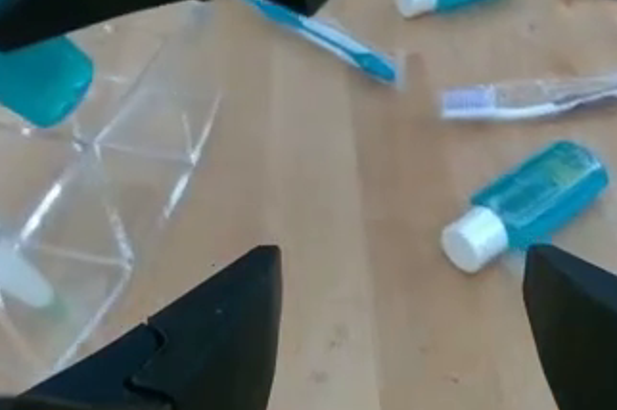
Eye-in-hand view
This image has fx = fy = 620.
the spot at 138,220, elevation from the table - 0.0 centimeters
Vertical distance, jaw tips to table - 14.1 centimeters
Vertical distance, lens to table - 23.3 centimeters
